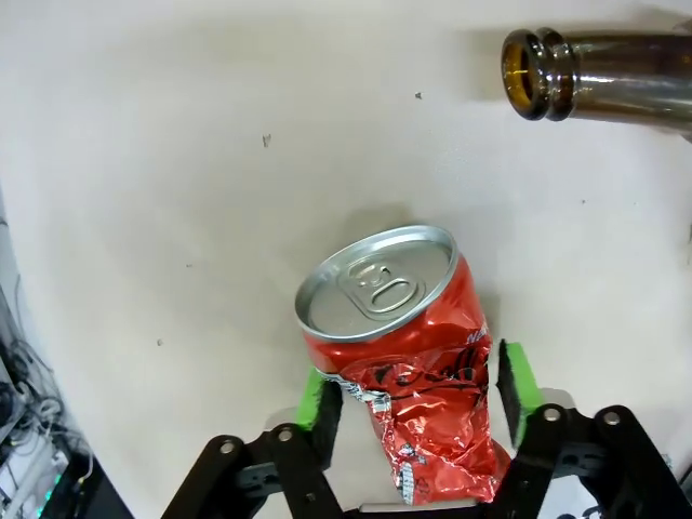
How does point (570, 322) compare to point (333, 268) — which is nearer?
point (333, 268)

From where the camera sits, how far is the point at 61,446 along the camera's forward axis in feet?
4.00

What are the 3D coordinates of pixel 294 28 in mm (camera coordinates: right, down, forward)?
(-17, -76, 110)

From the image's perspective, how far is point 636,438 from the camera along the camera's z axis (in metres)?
0.07

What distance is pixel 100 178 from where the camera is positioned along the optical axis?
5.00 inches

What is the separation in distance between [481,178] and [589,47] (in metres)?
0.06

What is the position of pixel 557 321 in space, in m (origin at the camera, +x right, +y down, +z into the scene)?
(0.091, 0.024, 0.151)

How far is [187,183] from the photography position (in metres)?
0.13

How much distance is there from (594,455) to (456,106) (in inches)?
4.48

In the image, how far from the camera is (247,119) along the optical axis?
0.397ft

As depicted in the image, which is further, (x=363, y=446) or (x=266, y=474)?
(x=363, y=446)

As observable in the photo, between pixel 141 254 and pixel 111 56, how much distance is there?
0.08 meters

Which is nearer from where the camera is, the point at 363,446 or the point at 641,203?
the point at 641,203

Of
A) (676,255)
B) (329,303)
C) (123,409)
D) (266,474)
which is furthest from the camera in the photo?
(123,409)

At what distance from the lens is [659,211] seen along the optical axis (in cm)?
13.2

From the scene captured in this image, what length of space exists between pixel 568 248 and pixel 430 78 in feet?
0.28

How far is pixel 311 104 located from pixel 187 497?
0.12 metres

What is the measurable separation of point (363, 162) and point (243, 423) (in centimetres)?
12.9

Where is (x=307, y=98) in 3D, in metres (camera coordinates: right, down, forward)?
(-0.012, -0.054, 0.119)

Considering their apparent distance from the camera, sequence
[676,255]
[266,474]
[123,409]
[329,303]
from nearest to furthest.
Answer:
[266,474], [329,303], [676,255], [123,409]

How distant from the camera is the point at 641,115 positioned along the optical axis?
0.09 meters

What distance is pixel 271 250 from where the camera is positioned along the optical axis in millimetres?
138

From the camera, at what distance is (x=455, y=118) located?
121 millimetres
